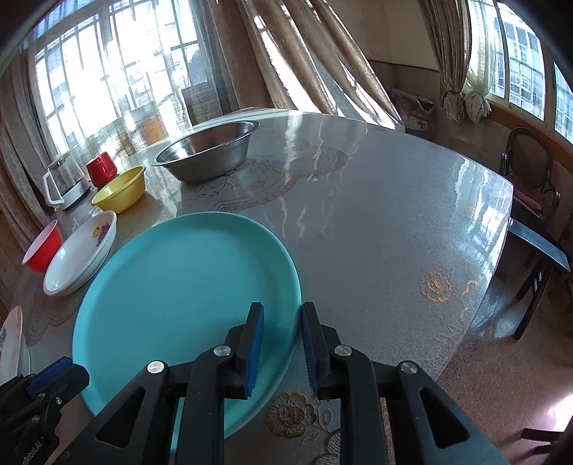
Query: I need to know if the plate at (186, 279) is closer than 300 mm to the camera. True or false?
Result: True
Query: Can you estimate how far the plate at (186, 279) is from the point at (123, 277)?
Result: That's roughly 81 mm.
Query: How far is the point at (123, 277) from me, looking through this camera?
Result: The camera is 173 mm from the point at (123, 277).
Query: Looking at this photo, what's the depth of the point at (418, 205)?
Result: Looks like 193 mm.
Query: Find the depth of the point at (299, 89).
Result: It's roughly 814 mm from the lens.
Query: Can you tell how far the point at (349, 149) is from the camera?
Result: It's about 305 mm away.
Query: Who's closer to the camera, the point at (270, 356) or the point at (149, 239)?
Result: The point at (270, 356), I think.
